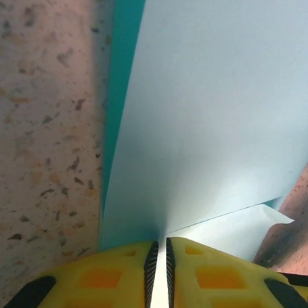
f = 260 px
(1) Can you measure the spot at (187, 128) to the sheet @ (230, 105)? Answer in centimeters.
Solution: Approximately 1.7 cm.
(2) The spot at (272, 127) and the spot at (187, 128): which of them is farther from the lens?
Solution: The spot at (272, 127).
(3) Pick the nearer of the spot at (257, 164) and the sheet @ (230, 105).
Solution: The sheet @ (230, 105).
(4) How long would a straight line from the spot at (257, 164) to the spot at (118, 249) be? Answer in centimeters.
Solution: Approximately 6.3 cm.
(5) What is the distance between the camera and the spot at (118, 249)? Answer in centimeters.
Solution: Approximately 7.9 cm.
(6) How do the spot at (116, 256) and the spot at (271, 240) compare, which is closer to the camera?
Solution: The spot at (116, 256).
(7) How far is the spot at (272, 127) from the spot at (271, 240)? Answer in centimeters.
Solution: Approximately 9.2 cm.
